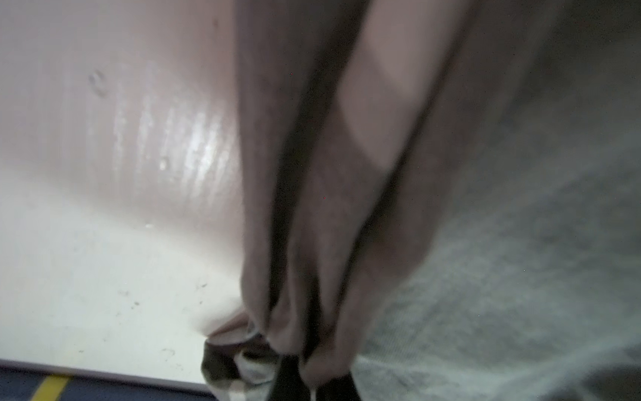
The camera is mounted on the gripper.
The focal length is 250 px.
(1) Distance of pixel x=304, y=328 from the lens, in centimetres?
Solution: 7.3
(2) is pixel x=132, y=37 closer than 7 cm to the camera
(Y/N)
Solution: Y
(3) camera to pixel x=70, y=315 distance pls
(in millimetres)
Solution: 89
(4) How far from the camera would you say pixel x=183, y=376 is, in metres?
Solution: 0.134
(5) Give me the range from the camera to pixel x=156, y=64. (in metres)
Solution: 0.042
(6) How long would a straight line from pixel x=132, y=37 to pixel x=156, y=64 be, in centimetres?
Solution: 0.5
